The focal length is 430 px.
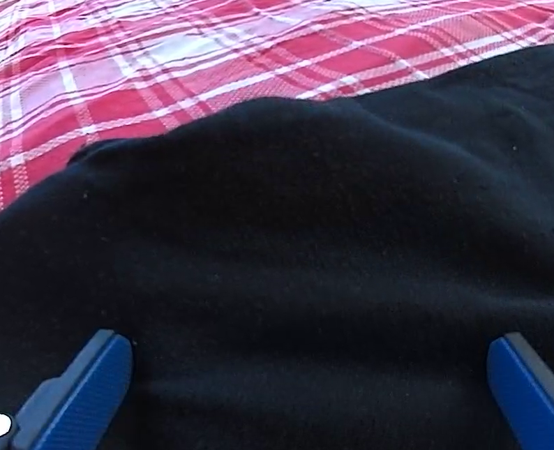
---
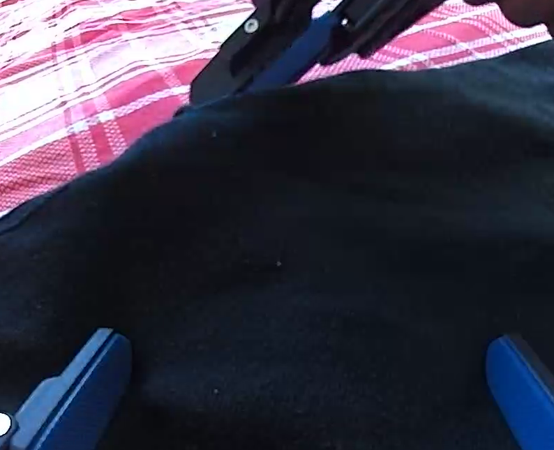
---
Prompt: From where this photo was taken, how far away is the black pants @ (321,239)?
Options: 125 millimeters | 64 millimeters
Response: 125 millimeters

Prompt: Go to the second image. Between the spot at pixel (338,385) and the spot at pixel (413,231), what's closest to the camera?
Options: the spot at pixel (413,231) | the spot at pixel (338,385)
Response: the spot at pixel (338,385)

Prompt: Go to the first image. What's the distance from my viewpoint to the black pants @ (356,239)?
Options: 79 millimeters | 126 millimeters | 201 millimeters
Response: 126 millimeters

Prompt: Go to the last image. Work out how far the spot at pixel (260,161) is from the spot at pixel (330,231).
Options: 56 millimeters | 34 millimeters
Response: 34 millimeters

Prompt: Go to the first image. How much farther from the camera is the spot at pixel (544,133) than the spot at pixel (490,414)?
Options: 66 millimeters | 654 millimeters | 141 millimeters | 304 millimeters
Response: 66 millimeters

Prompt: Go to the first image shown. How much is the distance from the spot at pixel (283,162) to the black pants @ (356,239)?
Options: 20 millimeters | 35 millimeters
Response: 35 millimeters

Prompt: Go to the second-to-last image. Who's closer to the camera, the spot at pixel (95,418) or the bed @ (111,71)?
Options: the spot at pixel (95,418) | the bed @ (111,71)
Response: the spot at pixel (95,418)

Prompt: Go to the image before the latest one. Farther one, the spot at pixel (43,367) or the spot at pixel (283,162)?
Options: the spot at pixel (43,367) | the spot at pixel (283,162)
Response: the spot at pixel (283,162)

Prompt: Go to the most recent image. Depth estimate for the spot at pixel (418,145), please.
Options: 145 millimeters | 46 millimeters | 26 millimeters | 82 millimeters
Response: 145 millimeters

